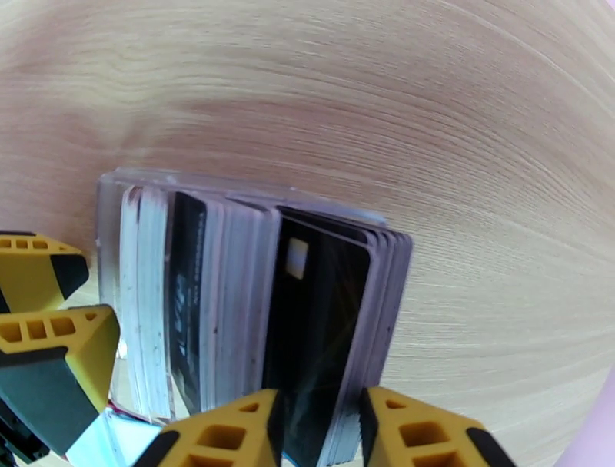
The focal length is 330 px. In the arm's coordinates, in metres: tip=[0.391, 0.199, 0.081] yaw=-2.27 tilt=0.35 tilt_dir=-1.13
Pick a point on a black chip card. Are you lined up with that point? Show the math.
Black chip card: at (324, 322)
Where the gripper would land: (325, 402)
Offset right in the picture ≈ -0.001 m
Offset up in the picture ≈ 0.027 m
Picture right, in the arm's axes = (cos(yaw), sin(yaw)) = (cos(-2.27), sin(-2.27)) = (-0.644, -0.765)
Picture up, in the arm's axes = (-sin(yaw), cos(yaw)) = (0.765, -0.644)
Move = offset right · picture right + offset up · picture up = -0.001 · (-0.644, -0.765) + 0.027 · (0.765, -0.644) = (0.021, -0.017) m
New position = tip + move = (0.391, 0.199) + (0.021, -0.017) = (0.412, 0.182) m
Length of the move = √(0.021² + (-0.017)²) = 0.027 m
Lined up (within 0.02 m)? 0.027 ≥ 0.02, so no
